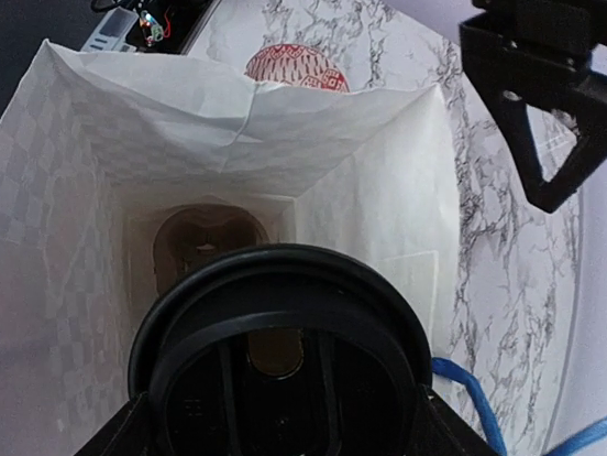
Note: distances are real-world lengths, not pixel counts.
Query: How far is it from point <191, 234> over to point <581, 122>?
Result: 30.8 centimeters
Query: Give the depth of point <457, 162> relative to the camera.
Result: 50.1 centimeters
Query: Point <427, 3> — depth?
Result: 53.7 centimeters
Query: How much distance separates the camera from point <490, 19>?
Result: 10.7 centimeters
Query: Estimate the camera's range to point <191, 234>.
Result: 33.5 centimeters
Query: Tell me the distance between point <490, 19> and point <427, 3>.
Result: 54.4 centimeters
